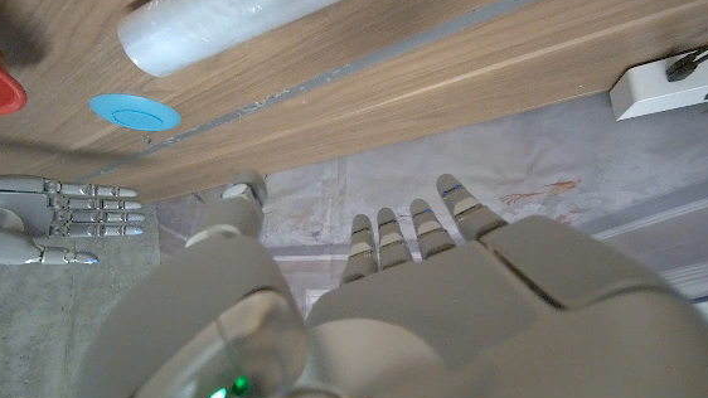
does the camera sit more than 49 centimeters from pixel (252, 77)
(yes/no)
No
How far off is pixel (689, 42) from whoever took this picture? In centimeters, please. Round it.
32 centimeters
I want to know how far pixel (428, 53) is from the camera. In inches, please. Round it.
12 inches
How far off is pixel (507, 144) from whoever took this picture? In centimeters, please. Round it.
48 centimeters
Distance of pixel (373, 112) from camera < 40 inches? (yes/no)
Yes
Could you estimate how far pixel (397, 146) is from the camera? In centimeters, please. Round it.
57 centimeters
